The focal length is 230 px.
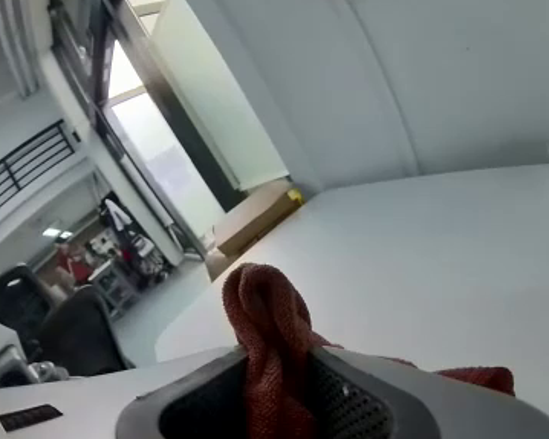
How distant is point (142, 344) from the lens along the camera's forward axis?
6.390 ft

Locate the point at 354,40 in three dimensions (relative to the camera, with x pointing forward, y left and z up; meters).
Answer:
(0.395, -0.157, 0.365)

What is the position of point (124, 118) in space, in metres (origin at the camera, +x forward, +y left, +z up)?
(2.464, 1.825, 1.252)

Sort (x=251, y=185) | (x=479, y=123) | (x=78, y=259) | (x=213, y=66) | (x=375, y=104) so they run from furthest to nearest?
(x=78, y=259)
(x=251, y=185)
(x=213, y=66)
(x=375, y=104)
(x=479, y=123)

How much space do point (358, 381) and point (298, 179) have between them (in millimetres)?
678

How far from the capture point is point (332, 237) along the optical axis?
0.42 meters

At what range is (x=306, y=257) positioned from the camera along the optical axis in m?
0.40

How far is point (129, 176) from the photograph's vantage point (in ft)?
10.48

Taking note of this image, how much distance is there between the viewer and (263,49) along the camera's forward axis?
52.4 cm

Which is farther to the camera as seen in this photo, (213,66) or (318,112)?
(213,66)

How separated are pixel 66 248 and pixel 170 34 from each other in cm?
379.8

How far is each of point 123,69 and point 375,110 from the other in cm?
271.6

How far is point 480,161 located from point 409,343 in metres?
0.41

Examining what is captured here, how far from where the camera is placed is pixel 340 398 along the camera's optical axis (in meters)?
0.07

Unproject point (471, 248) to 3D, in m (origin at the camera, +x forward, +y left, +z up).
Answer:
(0.217, -0.227, -0.030)

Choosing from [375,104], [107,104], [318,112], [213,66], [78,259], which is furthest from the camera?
[78,259]

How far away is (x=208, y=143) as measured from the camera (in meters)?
1.47

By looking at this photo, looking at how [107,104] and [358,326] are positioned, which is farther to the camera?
[107,104]

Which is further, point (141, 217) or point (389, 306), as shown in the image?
point (141, 217)

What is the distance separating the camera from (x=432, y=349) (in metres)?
0.16

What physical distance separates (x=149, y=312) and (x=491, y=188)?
3.15 m

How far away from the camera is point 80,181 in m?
3.59

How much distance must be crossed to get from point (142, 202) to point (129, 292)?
4.565 feet
